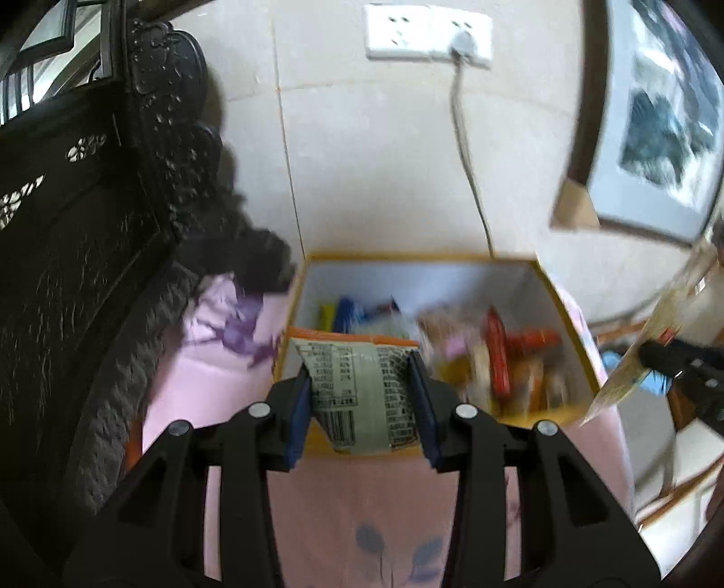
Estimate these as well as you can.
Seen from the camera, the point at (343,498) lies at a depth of 24.3cm.
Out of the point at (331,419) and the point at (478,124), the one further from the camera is the point at (478,124).
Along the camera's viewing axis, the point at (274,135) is 36.6cm out.
